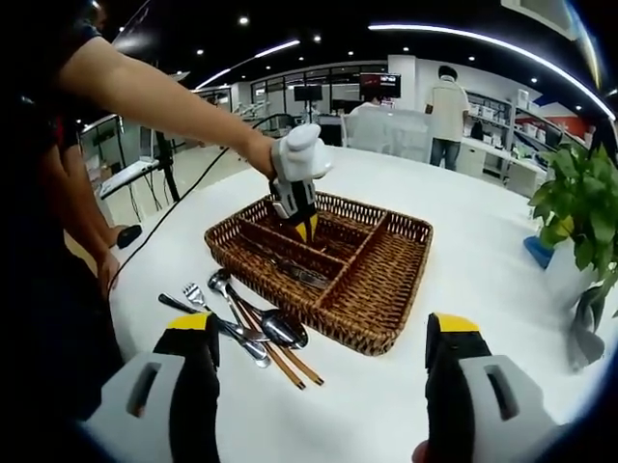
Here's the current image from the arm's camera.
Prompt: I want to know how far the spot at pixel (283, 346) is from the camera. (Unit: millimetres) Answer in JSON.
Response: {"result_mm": 218}

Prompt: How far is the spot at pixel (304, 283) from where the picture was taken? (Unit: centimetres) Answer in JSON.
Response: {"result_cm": 30.4}

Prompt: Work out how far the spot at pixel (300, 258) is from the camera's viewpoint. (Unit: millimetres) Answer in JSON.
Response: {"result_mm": 329}

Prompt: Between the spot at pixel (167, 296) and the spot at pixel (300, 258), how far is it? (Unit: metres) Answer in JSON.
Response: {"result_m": 0.253}

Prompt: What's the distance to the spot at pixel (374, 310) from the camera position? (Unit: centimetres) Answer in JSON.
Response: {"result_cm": 25.9}

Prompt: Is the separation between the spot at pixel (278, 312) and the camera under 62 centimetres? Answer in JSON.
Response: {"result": true}

